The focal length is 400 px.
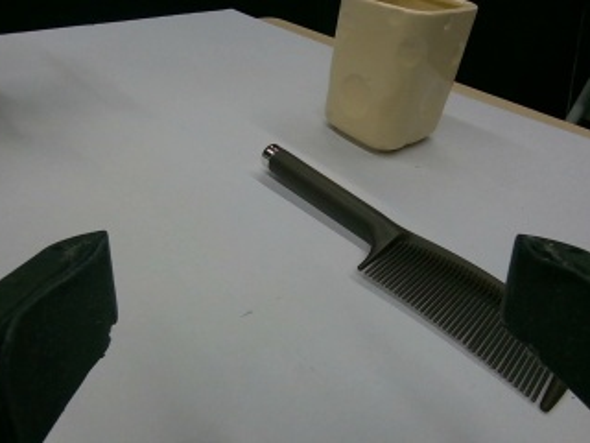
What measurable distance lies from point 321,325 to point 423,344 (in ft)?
0.162

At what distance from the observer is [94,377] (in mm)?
166

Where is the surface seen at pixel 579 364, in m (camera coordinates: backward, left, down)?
(-0.073, -0.050, 0.025)

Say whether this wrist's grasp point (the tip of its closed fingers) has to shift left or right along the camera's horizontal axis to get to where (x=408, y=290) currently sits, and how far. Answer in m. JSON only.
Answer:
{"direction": "right", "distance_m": 0.057}

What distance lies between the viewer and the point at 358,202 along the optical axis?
254 millimetres

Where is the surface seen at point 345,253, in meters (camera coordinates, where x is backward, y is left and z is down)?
(-0.241, -0.030, 0.019)

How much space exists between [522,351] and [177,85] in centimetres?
37.6

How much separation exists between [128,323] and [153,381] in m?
0.034

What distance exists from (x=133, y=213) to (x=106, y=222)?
0.69 inches

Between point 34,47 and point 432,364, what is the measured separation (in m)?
0.540

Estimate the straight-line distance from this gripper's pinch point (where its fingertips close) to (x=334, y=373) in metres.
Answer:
0.093

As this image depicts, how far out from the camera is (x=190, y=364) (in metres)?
0.176

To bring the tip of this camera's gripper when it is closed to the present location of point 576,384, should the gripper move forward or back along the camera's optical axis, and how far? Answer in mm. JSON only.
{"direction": "back", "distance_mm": 38}

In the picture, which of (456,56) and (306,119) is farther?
(306,119)

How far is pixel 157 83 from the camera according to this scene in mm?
410

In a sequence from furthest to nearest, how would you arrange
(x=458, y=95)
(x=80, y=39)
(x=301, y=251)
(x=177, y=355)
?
(x=80, y=39) → (x=458, y=95) → (x=301, y=251) → (x=177, y=355)

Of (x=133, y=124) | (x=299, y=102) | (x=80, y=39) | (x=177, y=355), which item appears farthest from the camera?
(x=80, y=39)

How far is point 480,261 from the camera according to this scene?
0.248 m

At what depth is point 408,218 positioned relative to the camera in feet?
0.897

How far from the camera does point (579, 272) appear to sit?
0.072 metres

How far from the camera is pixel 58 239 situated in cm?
22.6

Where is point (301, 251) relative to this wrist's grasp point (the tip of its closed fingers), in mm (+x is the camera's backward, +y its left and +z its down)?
(-126, -1, 12)

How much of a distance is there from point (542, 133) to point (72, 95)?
455 mm

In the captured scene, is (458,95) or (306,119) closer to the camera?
(306,119)

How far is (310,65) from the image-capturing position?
0.493m

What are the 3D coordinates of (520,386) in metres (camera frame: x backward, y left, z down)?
(-0.184, -0.101, 0.074)

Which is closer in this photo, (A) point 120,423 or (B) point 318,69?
(A) point 120,423
